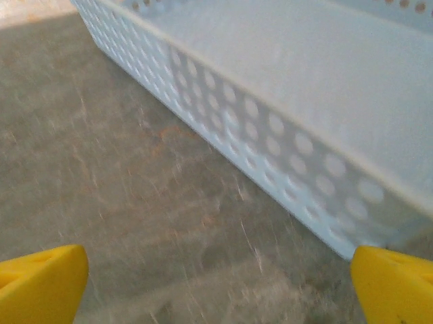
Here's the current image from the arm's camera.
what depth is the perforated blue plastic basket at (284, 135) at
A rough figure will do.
111 millimetres
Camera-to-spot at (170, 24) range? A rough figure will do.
295 millimetres
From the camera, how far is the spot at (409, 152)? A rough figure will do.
174 millimetres
